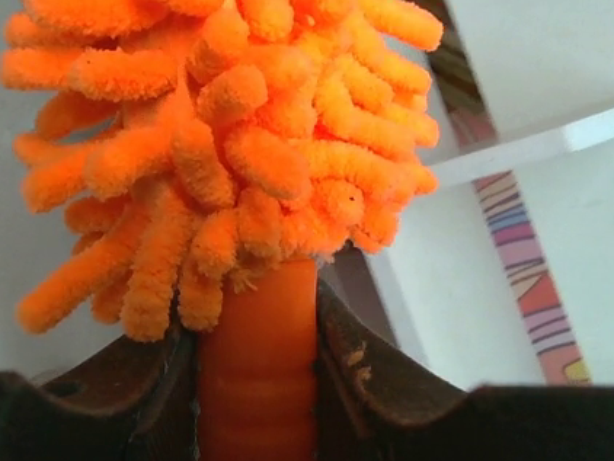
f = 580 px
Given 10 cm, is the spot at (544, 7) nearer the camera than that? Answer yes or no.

No.

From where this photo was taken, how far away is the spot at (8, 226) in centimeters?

Approximately 38 cm.

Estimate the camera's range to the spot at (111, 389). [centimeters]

Approximately 7 cm.

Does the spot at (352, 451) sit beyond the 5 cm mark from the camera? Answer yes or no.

Yes.

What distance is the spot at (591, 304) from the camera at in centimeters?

Approximately 36 cm.

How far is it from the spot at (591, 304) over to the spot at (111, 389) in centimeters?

Approximately 35 cm.

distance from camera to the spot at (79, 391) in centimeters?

Approximately 7 cm.

